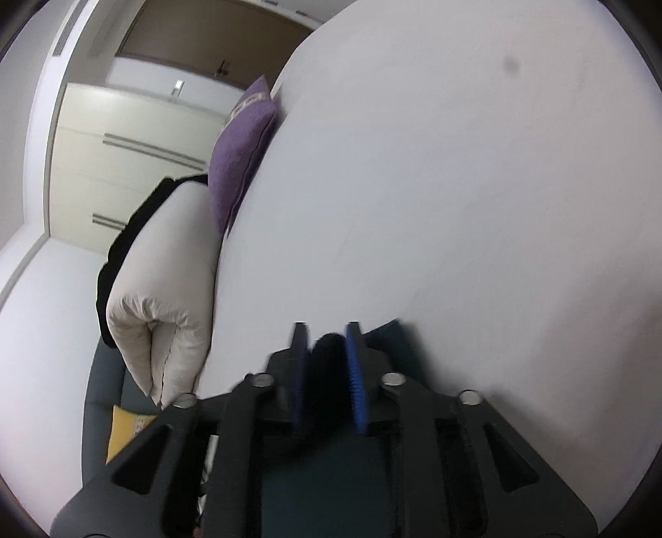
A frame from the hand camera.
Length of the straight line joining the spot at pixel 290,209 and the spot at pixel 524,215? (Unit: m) 0.282 metres.
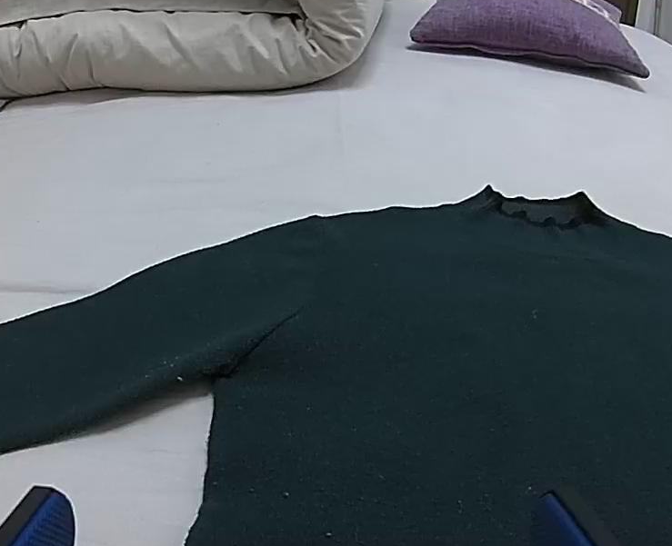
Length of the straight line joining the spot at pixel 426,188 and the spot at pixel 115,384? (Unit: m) 0.318 metres.
